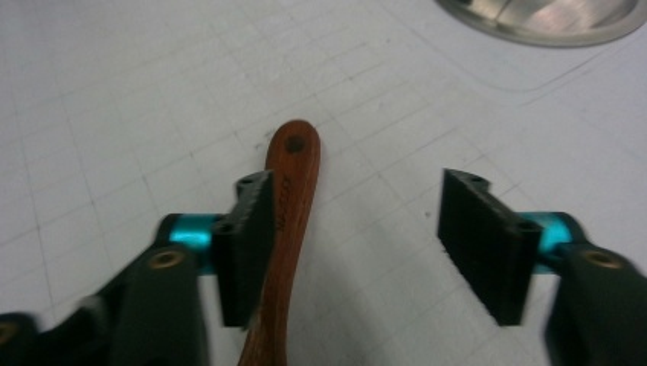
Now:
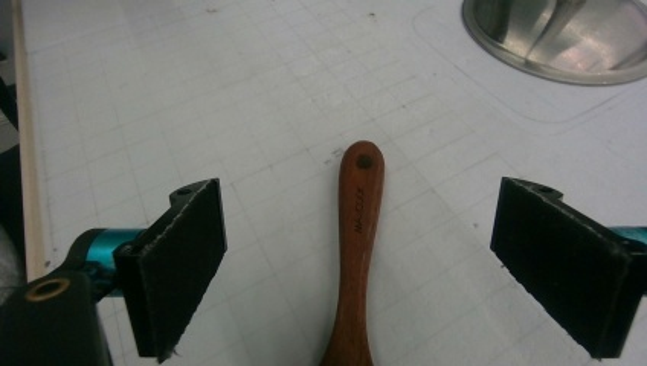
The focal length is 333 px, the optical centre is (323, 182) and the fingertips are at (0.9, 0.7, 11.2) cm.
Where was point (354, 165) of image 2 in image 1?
[283, 149]
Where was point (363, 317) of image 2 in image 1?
[284, 334]
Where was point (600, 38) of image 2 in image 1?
out of view
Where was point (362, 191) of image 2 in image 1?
[289, 179]
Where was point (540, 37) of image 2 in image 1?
out of view
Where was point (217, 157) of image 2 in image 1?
[130, 146]
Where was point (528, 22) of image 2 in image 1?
out of view
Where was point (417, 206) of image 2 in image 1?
[359, 195]
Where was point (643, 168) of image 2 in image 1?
[619, 138]
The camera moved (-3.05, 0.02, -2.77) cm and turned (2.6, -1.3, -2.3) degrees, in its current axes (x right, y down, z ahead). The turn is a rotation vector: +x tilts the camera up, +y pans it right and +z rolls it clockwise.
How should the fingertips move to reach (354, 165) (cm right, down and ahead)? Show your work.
In image 1: (283, 149)
Lens distortion: small
Without the rotation = (283, 149) rotated by (-2.6, 1.3, 2.3) degrees = (292, 163)
Disparity in x = 292 − 354 = -62 px
Pixels from centre = 292 − 323 = -31 px
Depth = (focal length × move right − pixels from centre × move ahead) / disparity = (333 × (-3.05) − (-31) × (-2.77)) / (-62) = (-1015.65 − 85.87) / (-62) = -1101.52 / (-62) = 17.8 cm
Right of the camera = (x − centre x) × depth / focal length = (354 − 323) × 17.8 / 333 = 1.7 cm
Down from the camera = (y − centre y) × depth / focal length = (165 − 182) × 17.8 / 333 = -0.9 cm
From the fingertips = (right, down, depth) − fingertips = (1.7, -0.9, 17.8) − (0.9, 0.7, 11.2) = (0.8, -1.6, 6.6) cm
Between the fingers? no
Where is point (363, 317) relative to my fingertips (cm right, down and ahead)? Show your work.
In image 1: (284, 334)
Lens distortion: small
Without the rotation = (284, 334) rotated by (-2.6, 1.3, 2.3) degrees = (284, 351)
Disparity in x = 284 − 363 = -79 px
Pixels from centre = 284 − 323 = -39 px
Depth = (focal length × move right − pixels from centre × move ahead) / disparity = (333 × (-3.05) − (-39) × (-2.77)) / (-79) = (-1015.65 − 108.03) / (-79) = -1123.68 / (-79) = 14.2 cm
Right of the camera = (x − centre x) × depth / focal length = (363 − 323) × 14.2 / 333 = 1.7 cm
Down from the camera = (y − centre y) × depth / focal length = (317 − 182) × 14.2 / 333 = 5.8 cm
From the fingertips = (right, down, depth) − fingertips = (1.7, 5.8, 14.2) − (0.9, 0.7, 11.2) = (0.8, 5.1, 3.0) cm
Between the fingers? no
